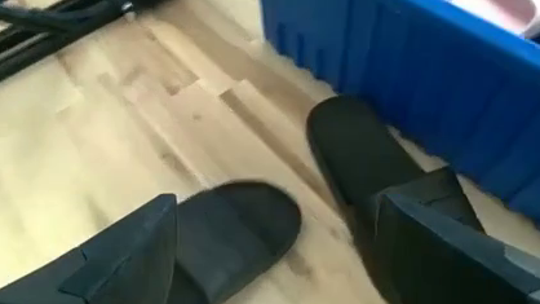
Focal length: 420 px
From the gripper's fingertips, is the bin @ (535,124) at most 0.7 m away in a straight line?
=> yep
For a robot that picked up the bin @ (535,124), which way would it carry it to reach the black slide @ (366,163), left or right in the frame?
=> left
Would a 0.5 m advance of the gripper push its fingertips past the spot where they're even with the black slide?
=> yep
